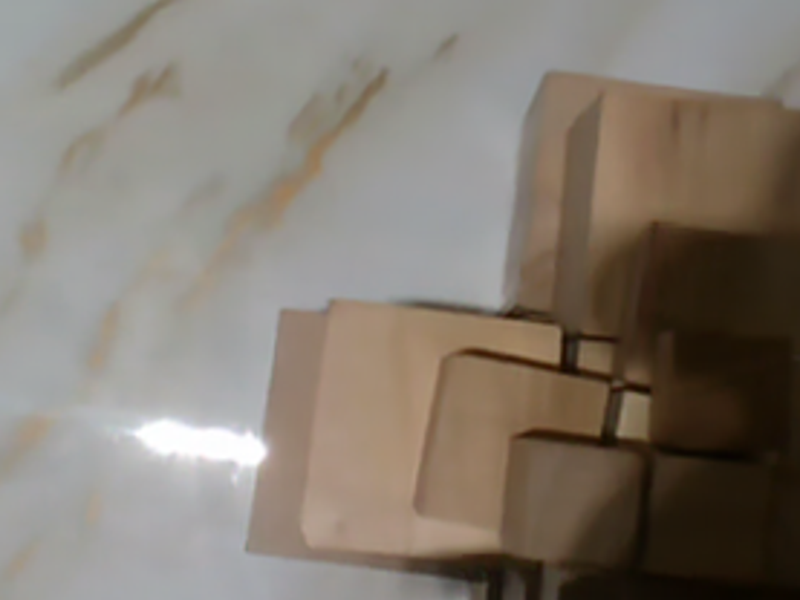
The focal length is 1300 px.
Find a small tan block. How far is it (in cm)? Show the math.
Position in the image: (573, 477)
Endpoints: (507, 495), (639, 509)
Size in pixels = √((639 - 507)² + (509 - 495)²) = 133 px
True size ≈ 2.2 cm
Depth = focal length × true size / size in pixels = 1300 × 2.2 / 133 = 21.5 cm
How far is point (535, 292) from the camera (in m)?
0.310
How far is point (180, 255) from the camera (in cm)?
36.8
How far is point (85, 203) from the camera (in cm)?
36.7
